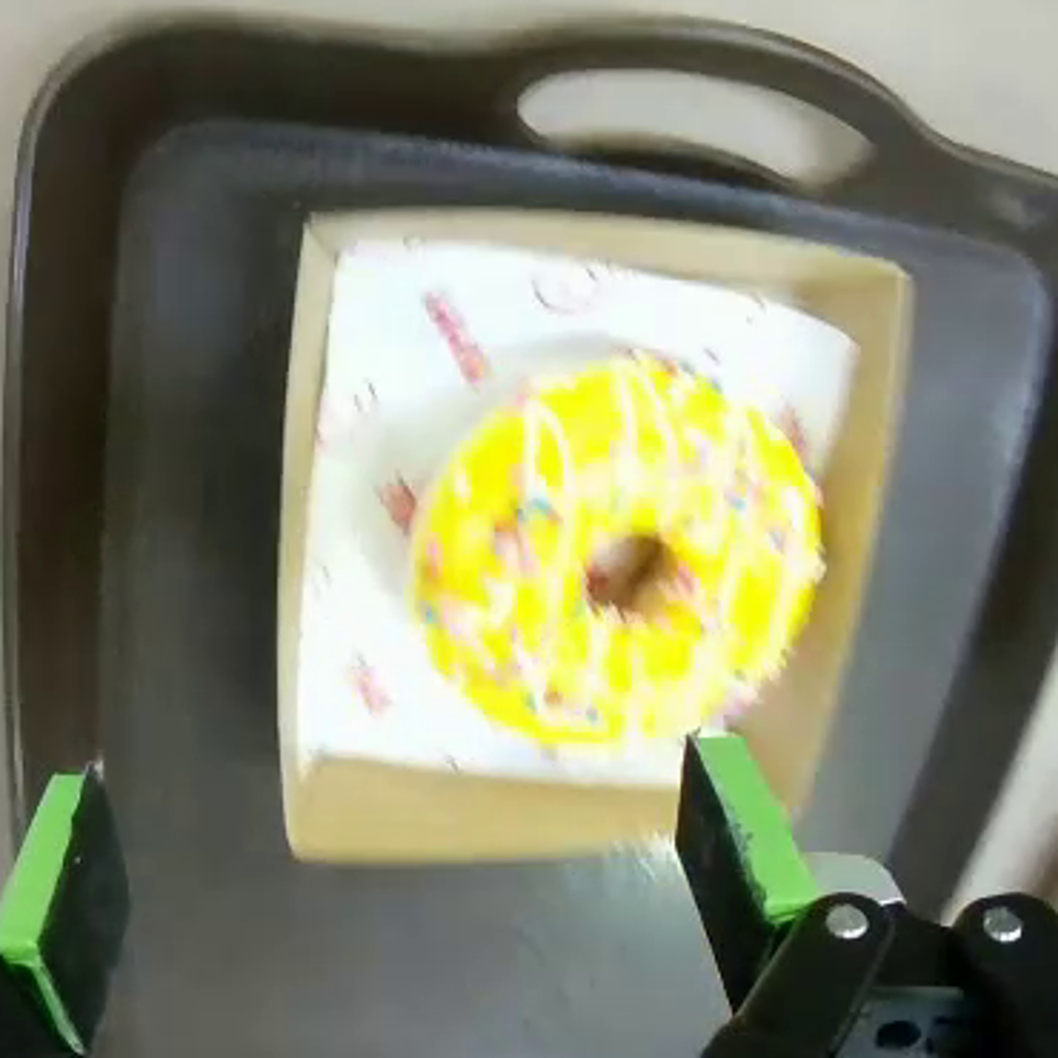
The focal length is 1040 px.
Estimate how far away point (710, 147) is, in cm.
23.3
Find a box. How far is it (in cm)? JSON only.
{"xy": [353, 810], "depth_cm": 23.9}
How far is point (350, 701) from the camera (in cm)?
25.2
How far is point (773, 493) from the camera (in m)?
0.217
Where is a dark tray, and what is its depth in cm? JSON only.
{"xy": [187, 141], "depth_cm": 21.4}
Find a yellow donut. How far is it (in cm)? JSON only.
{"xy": [619, 453], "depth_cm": 20.9}
